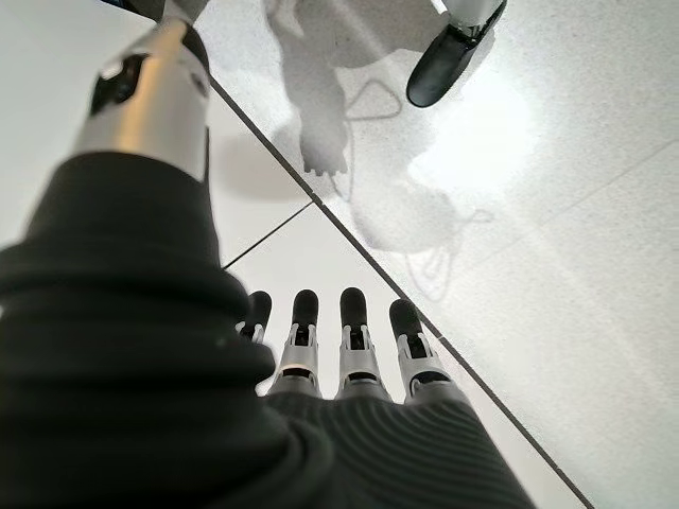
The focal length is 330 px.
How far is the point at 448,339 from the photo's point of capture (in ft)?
2.043

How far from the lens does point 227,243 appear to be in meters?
0.321

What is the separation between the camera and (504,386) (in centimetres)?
60.2

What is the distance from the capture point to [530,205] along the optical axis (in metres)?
0.562

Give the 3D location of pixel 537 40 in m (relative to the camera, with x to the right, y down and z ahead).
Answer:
(0.323, -0.289, 0.501)

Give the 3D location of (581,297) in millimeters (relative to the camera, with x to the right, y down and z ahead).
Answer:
(437, 98, 566)

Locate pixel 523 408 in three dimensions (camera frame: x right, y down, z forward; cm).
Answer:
(35.9, 29.7, 59.7)

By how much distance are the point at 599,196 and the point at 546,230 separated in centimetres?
8.6

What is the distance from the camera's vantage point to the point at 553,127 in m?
0.526

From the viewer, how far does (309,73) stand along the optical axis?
58.0cm

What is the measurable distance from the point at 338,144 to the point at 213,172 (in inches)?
11.31

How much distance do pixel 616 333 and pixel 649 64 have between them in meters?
0.408

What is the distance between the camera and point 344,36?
55.4 cm

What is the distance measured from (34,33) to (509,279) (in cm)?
70.3

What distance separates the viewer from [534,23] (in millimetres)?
496

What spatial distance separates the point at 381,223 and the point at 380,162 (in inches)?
4.36

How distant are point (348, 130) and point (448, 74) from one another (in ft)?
0.566

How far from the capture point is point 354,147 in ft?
1.960
